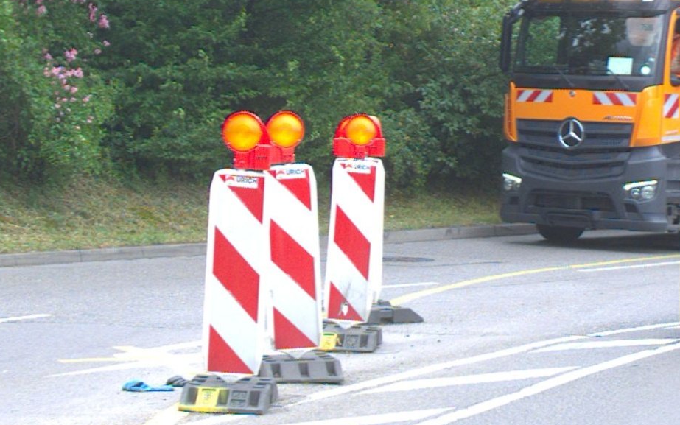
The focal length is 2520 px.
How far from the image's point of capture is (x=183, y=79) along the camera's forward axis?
30.4m

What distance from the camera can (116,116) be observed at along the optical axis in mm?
27767

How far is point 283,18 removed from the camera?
32.4 m

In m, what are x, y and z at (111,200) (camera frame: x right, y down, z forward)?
(-2.60, -0.13, 28.84)

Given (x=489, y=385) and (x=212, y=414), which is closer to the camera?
(x=212, y=414)

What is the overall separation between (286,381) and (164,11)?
1744 centimetres

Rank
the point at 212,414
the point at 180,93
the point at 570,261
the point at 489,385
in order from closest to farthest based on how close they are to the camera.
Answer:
the point at 212,414, the point at 489,385, the point at 570,261, the point at 180,93

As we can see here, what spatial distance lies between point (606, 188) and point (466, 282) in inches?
298

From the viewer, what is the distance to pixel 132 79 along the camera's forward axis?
30.0m

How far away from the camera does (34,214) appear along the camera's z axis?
26.9 m

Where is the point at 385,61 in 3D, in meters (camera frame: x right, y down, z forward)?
(0.66, -2.15, 36.05)

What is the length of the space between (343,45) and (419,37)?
4.00 metres

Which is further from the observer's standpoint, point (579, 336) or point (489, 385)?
point (579, 336)

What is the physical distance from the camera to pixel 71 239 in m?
25.0

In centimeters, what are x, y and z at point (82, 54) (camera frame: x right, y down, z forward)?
(-296, -180, 2902)

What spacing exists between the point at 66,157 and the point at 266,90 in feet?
13.9

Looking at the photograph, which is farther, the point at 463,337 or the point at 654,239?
the point at 654,239

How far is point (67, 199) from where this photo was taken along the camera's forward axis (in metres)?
28.0

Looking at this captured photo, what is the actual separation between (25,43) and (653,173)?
7.98 m

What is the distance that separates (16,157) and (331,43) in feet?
19.6

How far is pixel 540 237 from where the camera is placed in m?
31.2

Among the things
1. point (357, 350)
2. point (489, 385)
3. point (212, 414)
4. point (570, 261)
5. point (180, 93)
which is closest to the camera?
point (212, 414)

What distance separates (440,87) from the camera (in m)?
35.1
